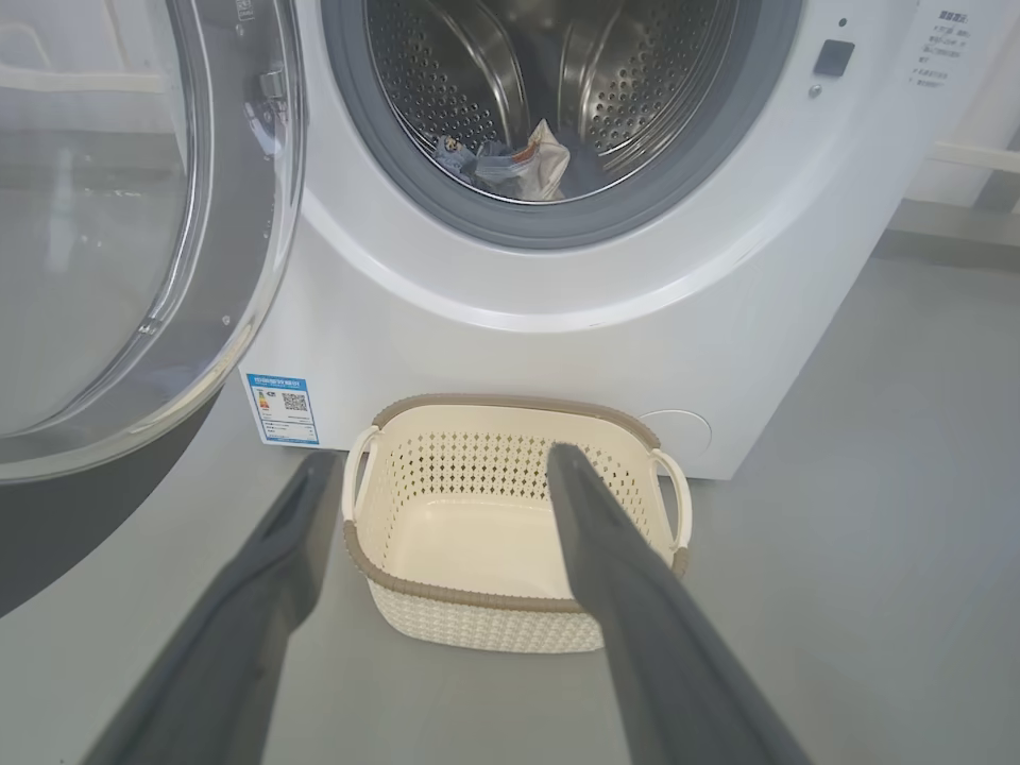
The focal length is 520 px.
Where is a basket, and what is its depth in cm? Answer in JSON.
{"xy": [452, 529], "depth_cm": 56.3}
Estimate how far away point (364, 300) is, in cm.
46.9
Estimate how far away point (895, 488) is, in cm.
62.8
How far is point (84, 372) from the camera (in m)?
0.249
